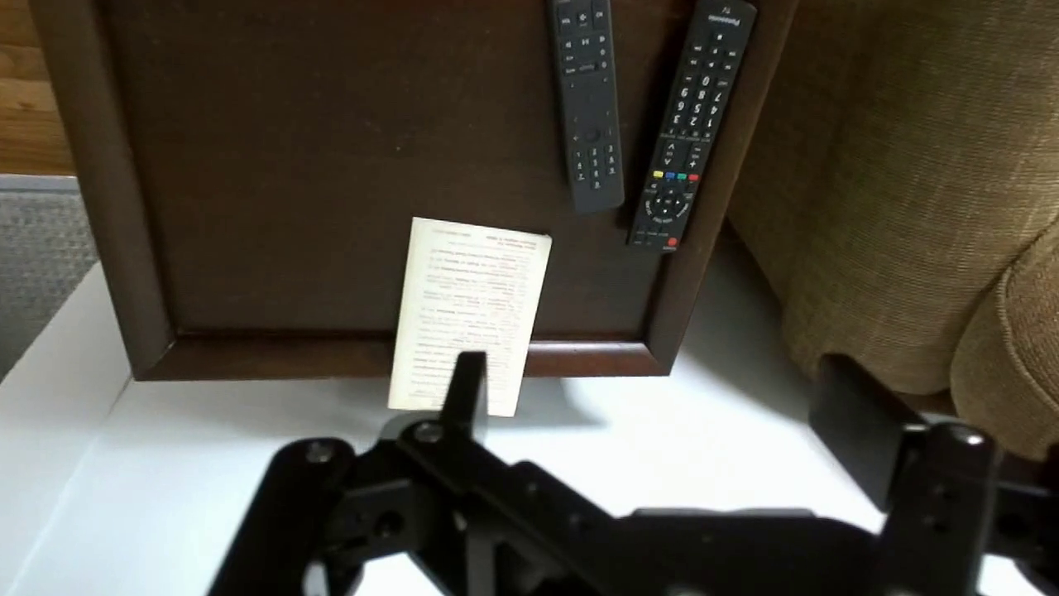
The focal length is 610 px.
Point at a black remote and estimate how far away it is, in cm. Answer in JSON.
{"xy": [590, 108], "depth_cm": 46.9}
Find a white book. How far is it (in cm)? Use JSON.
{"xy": [467, 307], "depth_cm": 55.5}
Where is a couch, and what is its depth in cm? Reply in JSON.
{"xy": [893, 208], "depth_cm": 58.2}
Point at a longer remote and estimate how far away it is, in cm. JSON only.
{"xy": [694, 124], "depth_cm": 48.5}
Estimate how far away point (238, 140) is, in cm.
46.1
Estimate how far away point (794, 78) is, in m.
0.746
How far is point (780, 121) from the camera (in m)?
0.786
